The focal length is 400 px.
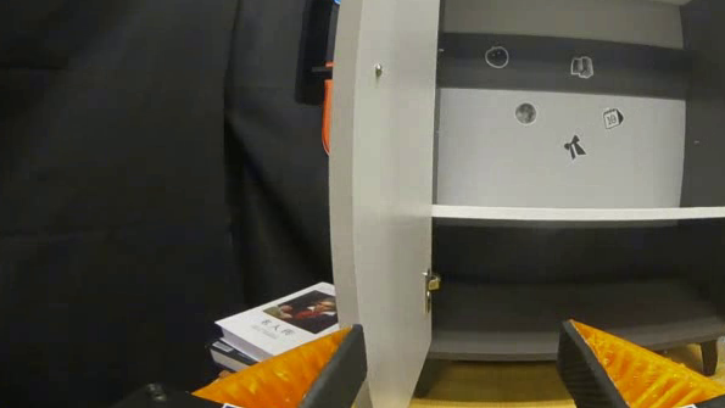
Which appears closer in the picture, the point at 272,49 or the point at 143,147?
the point at 143,147

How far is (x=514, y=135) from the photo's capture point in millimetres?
669

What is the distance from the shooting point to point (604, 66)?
1.896 ft

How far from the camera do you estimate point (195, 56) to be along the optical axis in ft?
2.673

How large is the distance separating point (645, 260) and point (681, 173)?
0.704 ft

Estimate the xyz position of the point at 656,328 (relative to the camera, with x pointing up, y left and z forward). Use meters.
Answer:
(-0.216, -0.386, 0.403)

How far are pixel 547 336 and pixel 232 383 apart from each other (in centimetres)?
45.9

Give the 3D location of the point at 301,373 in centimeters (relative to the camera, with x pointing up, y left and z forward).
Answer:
(-6.5, 2.5, 12.2)

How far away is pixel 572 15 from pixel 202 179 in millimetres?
906

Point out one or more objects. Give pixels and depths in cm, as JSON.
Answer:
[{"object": "cabinet", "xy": [587, 212], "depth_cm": 38.8}]

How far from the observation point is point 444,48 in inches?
26.59

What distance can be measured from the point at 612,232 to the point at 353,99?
61.6 cm

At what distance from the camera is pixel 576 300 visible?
1.767 ft

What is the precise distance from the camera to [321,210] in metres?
0.965

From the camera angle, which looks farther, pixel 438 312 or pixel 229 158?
pixel 229 158

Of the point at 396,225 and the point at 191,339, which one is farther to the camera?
the point at 191,339

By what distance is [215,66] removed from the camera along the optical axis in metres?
0.873

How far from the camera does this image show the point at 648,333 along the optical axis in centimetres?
39.7
